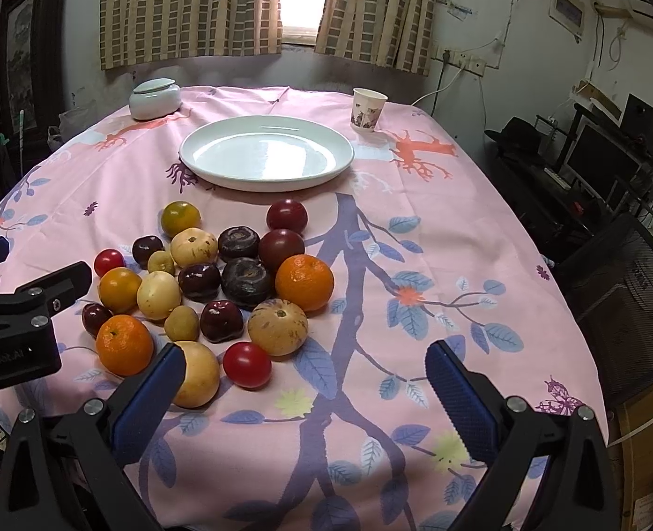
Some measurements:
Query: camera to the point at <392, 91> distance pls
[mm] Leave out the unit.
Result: 1107
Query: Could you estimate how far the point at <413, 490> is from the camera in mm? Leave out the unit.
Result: 131
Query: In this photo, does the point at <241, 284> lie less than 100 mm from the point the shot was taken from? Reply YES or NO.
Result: NO
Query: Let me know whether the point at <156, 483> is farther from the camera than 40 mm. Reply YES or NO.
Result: YES
